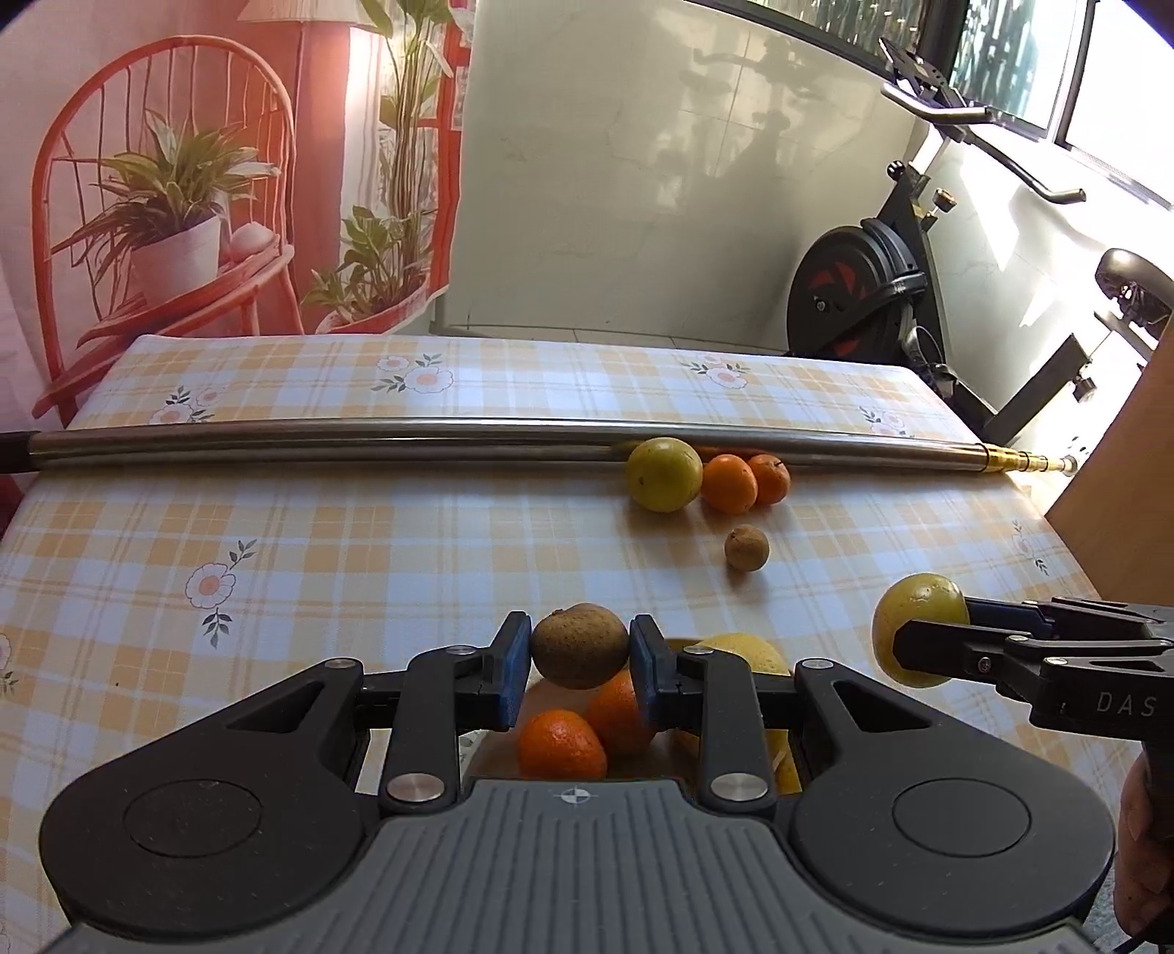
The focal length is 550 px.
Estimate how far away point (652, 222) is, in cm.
133.6
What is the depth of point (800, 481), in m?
0.396
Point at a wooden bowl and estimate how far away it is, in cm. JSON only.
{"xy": [548, 699], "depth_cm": 22.2}
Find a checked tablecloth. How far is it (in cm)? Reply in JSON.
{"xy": [293, 557], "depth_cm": 27.7}
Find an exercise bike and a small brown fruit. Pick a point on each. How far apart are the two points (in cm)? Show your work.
Exercise bike: pixel (873, 294), depth ~ 105.9 cm
Small brown fruit: pixel (748, 547), depth ~ 31.0 cm
Gap in the image plane ~ 75.4 cm
Depth gap = 105.9 - 31.0 = 74.9 cm
Total distance = sqrt(gap in the image plane**2 + depth gap**2) = sqrt(75.4**2 + 74.9**2) = 106.3 cm
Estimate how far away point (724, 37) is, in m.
0.983
